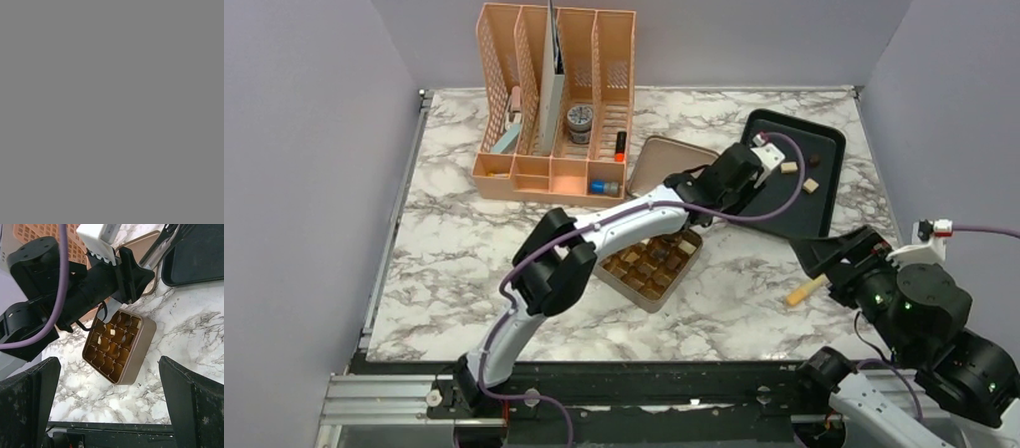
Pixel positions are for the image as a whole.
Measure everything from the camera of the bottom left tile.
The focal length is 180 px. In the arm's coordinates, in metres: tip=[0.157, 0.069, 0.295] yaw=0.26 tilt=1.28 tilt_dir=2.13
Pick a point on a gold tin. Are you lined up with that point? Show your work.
Gold tin: at (143, 346)
Going straight down, the gripper lands at: (220, 377)
Offset right in the picture ≈ -0.154 m
Offset up in the picture ≈ 0.083 m
Picture right, in the arm's axes = (cos(yaw), sin(yaw)) = (cos(0.26), sin(0.26)) = (0.966, 0.257)
Picture up, in the arm's axes = (-sin(yaw), cos(yaw)) = (-0.257, 0.966)
Move = offset right * picture right + offset up * picture up = -0.154 * (0.966, 0.257) + 0.083 * (-0.257, 0.966) = (-0.170, 0.041) m
Target = tip + move = (0.157, 0.069) + (-0.170, 0.041) = (-0.013, 0.110) m
Length of the move = sqrt((-0.170)^2 + 0.041^2) = 0.175 m
Lined up (within 0.02 m)? 0.175 >= 0.02, so no
